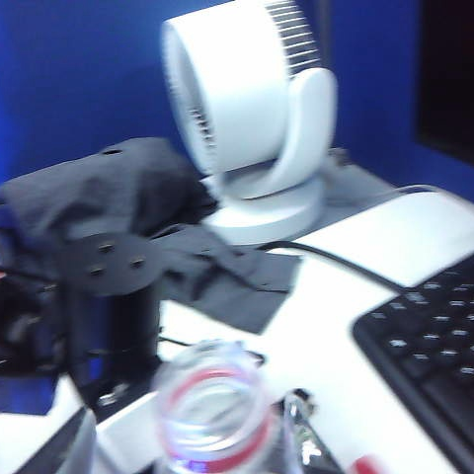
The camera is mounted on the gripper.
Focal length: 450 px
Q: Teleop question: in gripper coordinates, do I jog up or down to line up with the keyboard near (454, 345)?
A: down
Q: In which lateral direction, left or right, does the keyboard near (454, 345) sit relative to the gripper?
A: right
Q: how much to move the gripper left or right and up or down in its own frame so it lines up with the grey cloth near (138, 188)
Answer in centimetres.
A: 11 left / 14 down
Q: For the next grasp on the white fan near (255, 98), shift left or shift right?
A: right
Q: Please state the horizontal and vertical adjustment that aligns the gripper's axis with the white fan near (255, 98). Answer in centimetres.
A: 3 right / 5 down
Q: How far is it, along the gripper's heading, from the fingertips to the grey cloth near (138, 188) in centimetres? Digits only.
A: 40
